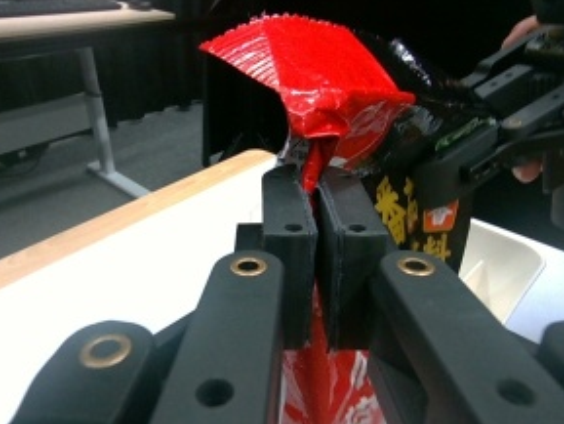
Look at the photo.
1. Tell me if point <404, 321> is beyond 30 mm from the camera.
Yep
2. Tell me which of point <110, 200> and point <303, 57> is more distant from the lens. Tell me briefly.
Of the two, point <110, 200> and point <303, 57>, the farther is point <110, 200>.
3. distance camera point <545, 319>
Tell me briefly.
Point <545, 319> sits 417 mm from the camera.
4. Which sits further from the lens, point <317, 151> or point <342, 254>? Tell me briefly.
Out of point <342, 254> and point <317, 151>, the one further from the camera is point <317, 151>.
